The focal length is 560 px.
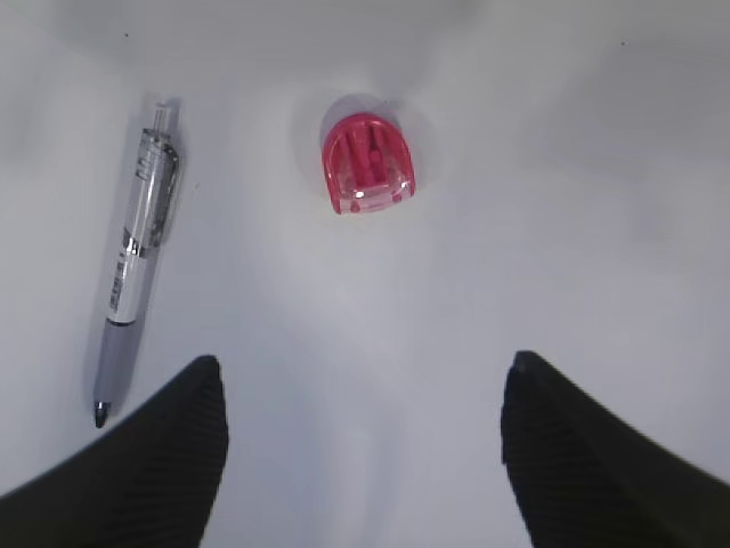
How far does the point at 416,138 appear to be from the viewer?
9.54 inches

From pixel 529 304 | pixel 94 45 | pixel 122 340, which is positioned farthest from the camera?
pixel 529 304

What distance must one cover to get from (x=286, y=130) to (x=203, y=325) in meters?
0.096

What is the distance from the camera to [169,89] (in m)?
0.229

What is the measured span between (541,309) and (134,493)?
224 millimetres

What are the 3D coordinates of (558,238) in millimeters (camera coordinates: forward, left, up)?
(259, -88, 6)

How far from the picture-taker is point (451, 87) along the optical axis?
0.238 metres

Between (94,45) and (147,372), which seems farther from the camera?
(147,372)

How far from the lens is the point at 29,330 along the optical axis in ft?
0.820

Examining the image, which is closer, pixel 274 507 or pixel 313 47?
pixel 313 47

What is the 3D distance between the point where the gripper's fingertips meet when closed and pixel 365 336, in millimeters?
144

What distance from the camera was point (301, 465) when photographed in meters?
0.281

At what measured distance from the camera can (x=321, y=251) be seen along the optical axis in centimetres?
25.2

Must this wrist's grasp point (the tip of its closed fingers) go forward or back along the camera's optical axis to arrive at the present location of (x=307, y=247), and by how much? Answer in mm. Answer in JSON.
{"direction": "forward", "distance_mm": 130}

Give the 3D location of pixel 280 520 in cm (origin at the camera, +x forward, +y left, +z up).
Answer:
(28.9, 4.5, -13.7)

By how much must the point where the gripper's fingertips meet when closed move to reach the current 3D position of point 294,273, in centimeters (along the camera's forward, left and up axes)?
(13.2, 3.2, 1.6)

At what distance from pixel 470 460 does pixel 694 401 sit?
0.119 m

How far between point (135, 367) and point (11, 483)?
88 mm

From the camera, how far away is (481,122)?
243 millimetres

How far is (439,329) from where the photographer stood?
267 mm

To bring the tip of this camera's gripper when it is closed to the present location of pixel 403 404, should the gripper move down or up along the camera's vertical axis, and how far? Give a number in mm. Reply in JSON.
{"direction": "down", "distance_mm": 50}

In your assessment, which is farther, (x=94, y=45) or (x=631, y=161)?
(x=631, y=161)

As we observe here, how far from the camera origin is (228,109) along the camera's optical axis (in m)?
0.233

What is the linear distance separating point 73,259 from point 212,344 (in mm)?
70

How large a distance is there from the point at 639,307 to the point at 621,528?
22.5 centimetres

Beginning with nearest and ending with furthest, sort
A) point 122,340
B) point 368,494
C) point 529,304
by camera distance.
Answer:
point 122,340
point 529,304
point 368,494

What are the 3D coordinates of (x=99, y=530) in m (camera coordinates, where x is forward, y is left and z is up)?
(0.066, 0.031, -0.033)
